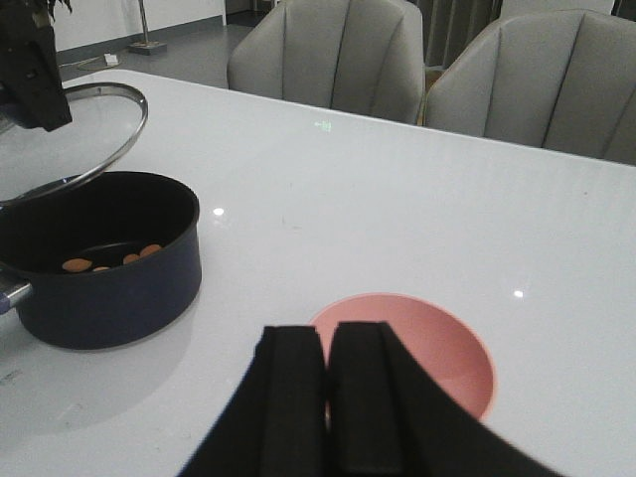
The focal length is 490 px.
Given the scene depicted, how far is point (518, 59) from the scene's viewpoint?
3.332ft

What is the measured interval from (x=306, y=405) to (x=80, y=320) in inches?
13.98

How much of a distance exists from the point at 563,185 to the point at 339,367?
2.271 feet

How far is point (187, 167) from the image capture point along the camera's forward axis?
27.83 inches

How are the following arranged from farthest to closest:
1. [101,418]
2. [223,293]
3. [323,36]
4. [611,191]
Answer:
[323,36], [611,191], [223,293], [101,418]

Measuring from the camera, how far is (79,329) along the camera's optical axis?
15.35 inches

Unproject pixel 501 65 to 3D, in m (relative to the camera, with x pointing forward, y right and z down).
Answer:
(1.024, 0.386, -0.336)

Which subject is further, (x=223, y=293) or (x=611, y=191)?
(x=611, y=191)

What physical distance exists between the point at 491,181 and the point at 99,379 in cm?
55.2

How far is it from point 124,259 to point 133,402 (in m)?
0.181

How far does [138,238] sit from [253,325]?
0.181 meters

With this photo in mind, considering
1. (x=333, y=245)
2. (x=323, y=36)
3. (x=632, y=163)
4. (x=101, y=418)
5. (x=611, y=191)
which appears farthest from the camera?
(x=323, y=36)

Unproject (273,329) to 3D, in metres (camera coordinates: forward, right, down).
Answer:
(0.106, -0.009, 0.022)

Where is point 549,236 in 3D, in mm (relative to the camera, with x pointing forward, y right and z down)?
(579, 275, 10)

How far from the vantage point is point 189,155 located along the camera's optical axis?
2.427ft

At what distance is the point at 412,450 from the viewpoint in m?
0.071

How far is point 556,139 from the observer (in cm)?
103.1

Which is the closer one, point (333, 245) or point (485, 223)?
point (333, 245)

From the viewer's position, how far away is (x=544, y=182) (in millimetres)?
696

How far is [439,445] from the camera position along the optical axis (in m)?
0.069

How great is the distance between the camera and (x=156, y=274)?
39.3 cm

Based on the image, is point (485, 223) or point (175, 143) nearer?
point (485, 223)

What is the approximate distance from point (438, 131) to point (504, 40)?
1.076ft
